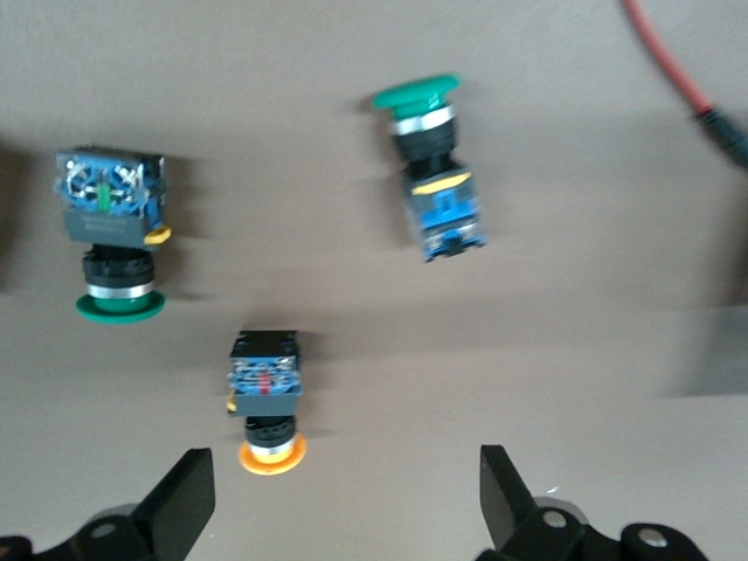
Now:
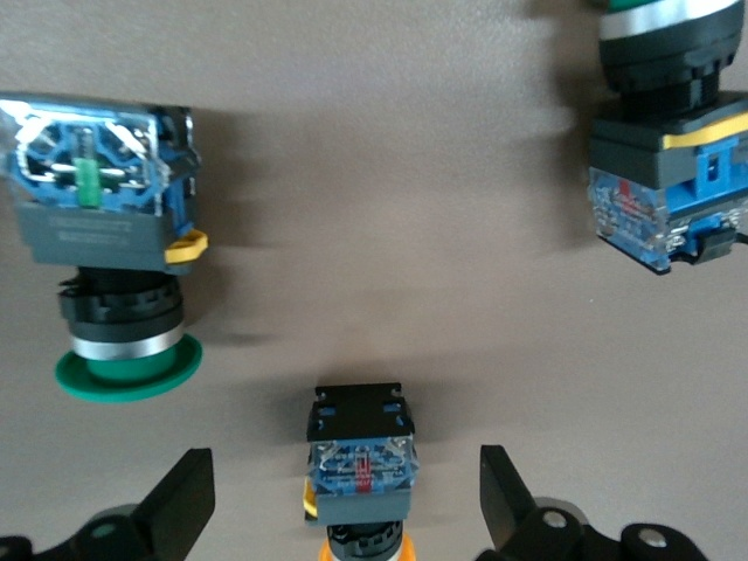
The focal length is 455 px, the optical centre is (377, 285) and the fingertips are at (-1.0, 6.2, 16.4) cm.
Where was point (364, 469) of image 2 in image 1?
[264, 378]
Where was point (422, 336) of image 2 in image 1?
[307, 299]
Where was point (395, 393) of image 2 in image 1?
[290, 335]
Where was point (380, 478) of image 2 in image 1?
[275, 384]
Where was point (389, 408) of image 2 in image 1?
[284, 343]
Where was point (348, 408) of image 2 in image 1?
[258, 341]
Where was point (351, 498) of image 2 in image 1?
[256, 397]
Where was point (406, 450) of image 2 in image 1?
[291, 366]
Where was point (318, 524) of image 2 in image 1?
[236, 416]
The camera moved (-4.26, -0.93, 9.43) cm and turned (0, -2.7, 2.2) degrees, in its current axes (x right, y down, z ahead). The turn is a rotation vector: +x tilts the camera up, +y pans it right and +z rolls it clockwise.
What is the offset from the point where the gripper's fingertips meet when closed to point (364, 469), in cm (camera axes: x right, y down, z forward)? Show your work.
Match in image 1: (264, 378)
Lens distortion: small
With the camera's turn undone = (264, 378) rotated by (0, 2.7, -2.2) degrees = (290, 381)
Parallax in y = 381 - 469 = -88 px
Pixels from centre = 381 - 285 = 96 px
Depth = (focal length * move down - pixels from centre * move ahead) / parallax = (455 * (-0.93) - 96 * 9.43) / (-88) = (-423.15 - 905.28) / (-88) = -1328.43 / (-88) = 15.1 cm
Right of the camera = (x - centre x) * depth / focal length = (364 - 377) * 15.1 / 455 = -0.4 cm
Down from the camera = (y - centre y) * depth / focal length = (469 - 285) * 15.1 / 455 = 6.1 cm
From the fingertips = (right, down, depth) - fingertips = (-0.4, 6.1, 15.1) - (-1.0, 6.2, 16.4) = (0.6, -0.1, -1.3) cm
Would closing now pinch that exact spot? yes
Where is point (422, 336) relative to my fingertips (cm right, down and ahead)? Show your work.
Match in image 1: (307, 299)
Lens distortion: small
With the camera's turn undone = (307, 299) rotated by (0, 2.7, -2.2) degrees = (329, 301)
Parallax in x = 329 - 422 = -93 px
Pixels from centre = 329 - 377 = -48 px
Depth = (focal length * move right - pixels from centre * move ahead) / parallax = (455 * (-4.26) - (-48) * 9.43) / (-93) = (-1938.3 - (-452.64)) / (-93) = -1485.66 / (-93) = 16.0 cm
Right of the camera = (x - centre x) * depth / focal length = (422 - 377) * 16.0 / 455 = 1.6 cm
Down from the camera = (y - centre y) * depth / focal length = (336 - 285) * 16.0 / 455 = 1.8 cm
From the fingertips = (right, down, depth) - fingertips = (1.6, 1.8, 16.0) - (-1.0, 6.2, 16.4) = (2.6, -4.4, -0.4) cm
Would closing now pinch that exact spot? no
